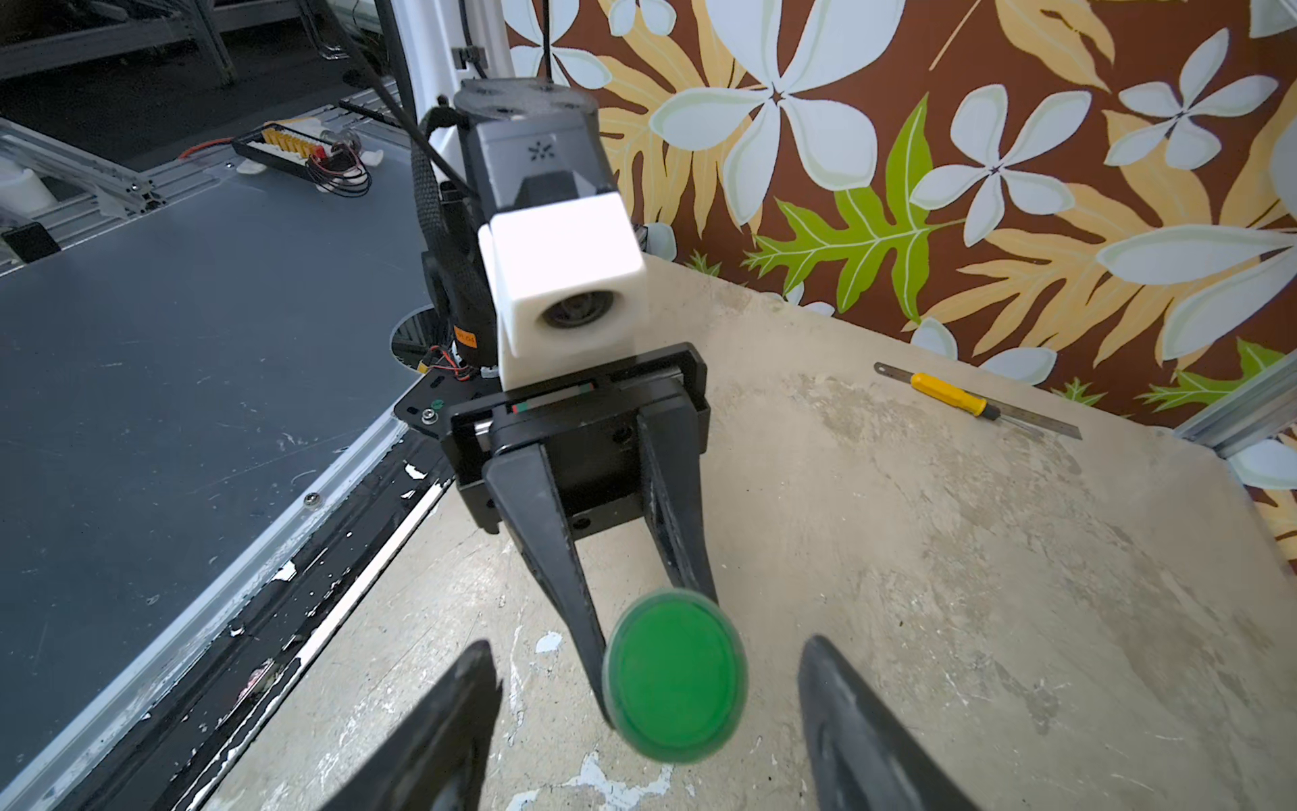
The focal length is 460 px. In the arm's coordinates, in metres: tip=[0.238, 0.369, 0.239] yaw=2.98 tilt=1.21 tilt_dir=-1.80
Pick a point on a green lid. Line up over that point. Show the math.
Green lid: at (673, 660)
Spot straight below the gripper: (642, 677)
Error right in the picture: about 0.007 m
Error up in the picture: about 0.003 m
Picture right, in the arm's axes = (cos(yaw), sin(yaw)) = (cos(2.98), sin(2.98)) = (-0.987, 0.161)
Picture up, in the arm's axes = (-sin(yaw), cos(yaw)) = (-0.161, -0.987)
Move = error right * picture right + error up * picture up = 0.007 * (-0.987, 0.161) + 0.003 * (-0.161, -0.987) = (-0.007, -0.002) m
New position = tip + move = (0.238, 0.369) + (-0.007, -0.002) = (0.231, 0.367) m
Distance to move = sqrt((-0.007)^2 + (-0.002)^2) = 0.007 m
Lined up to begin with (within 0.02 m)? 0.007 < 0.02, so yes
